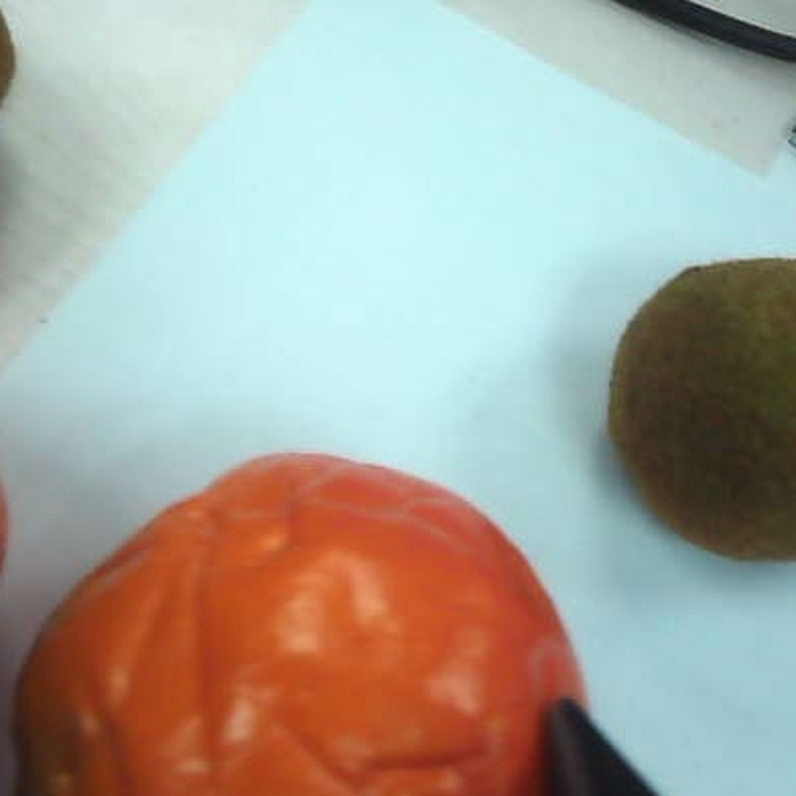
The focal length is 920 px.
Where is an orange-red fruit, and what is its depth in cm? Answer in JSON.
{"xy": [321, 654], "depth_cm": 8.9}
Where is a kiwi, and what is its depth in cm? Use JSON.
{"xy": [794, 401], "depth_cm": 15.3}
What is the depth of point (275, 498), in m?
0.107
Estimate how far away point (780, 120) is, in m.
0.256
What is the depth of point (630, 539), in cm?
18.9
